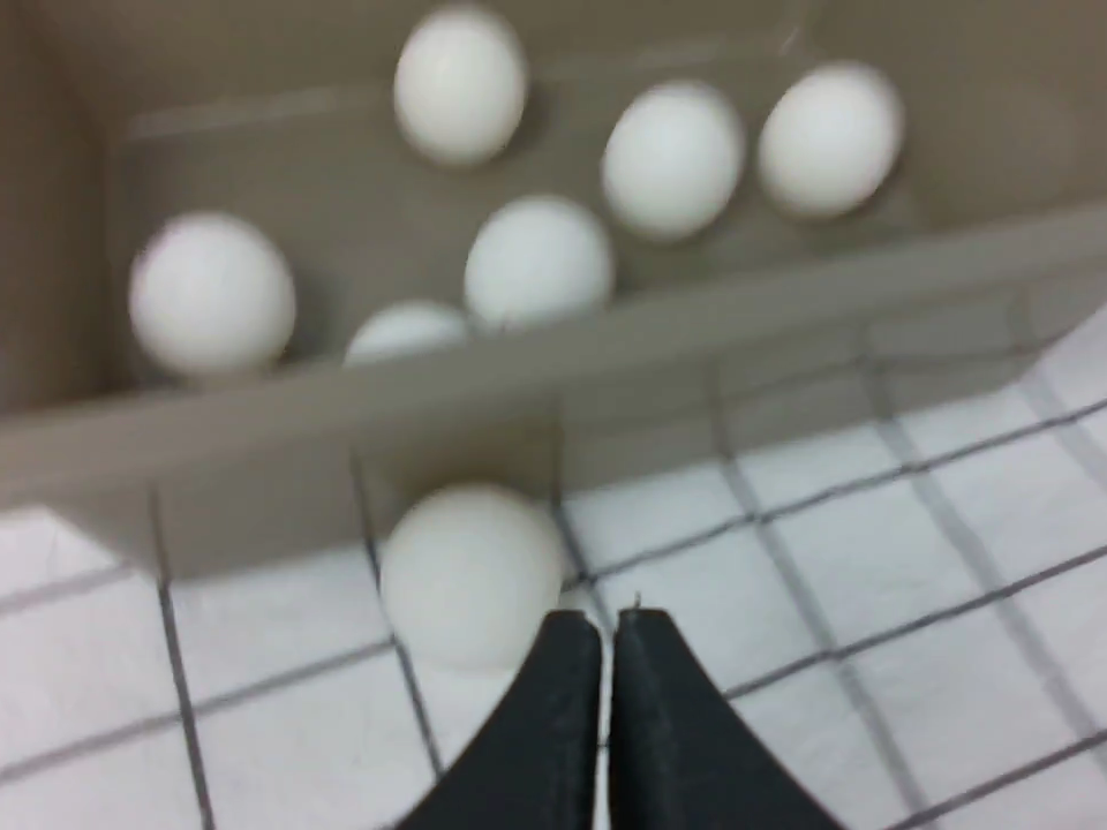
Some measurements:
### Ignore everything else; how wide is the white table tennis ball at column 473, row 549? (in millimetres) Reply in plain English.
Probably around 41mm.

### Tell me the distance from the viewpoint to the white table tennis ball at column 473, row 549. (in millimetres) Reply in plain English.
About 224mm from the camera.

